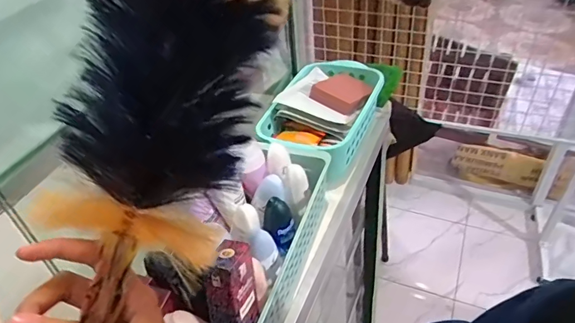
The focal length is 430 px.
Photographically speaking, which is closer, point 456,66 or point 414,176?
point 456,66

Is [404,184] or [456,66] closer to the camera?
[456,66]

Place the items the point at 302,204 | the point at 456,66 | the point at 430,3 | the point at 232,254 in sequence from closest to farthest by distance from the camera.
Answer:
1. the point at 232,254
2. the point at 302,204
3. the point at 430,3
4. the point at 456,66

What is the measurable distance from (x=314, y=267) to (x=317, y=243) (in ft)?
0.107

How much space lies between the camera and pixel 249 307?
0.376 m

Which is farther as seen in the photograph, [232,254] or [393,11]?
[393,11]

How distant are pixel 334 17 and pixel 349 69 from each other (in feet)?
2.544

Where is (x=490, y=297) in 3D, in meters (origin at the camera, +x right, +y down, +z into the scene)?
(0.752, 0.504, 1.589)

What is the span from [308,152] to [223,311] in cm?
25.4

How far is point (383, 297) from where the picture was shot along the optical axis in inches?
63.67

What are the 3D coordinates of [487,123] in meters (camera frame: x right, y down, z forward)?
(0.729, -0.137, 1.558)

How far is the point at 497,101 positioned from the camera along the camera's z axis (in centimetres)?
152.4

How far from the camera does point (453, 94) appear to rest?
1530 mm

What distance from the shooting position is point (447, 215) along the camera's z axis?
1881 mm

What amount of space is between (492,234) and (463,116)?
1.938ft

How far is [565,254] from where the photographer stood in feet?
5.610

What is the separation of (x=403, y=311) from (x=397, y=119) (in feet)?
2.722

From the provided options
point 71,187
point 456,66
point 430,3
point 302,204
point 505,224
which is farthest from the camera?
point 505,224

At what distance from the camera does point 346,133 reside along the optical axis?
0.616 metres

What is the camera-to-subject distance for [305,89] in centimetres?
70.0

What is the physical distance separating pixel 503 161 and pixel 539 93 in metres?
0.496

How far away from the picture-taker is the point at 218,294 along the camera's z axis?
0.357 metres

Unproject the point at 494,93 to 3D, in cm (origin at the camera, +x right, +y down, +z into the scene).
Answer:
(73.5, -24.2, 152.1)
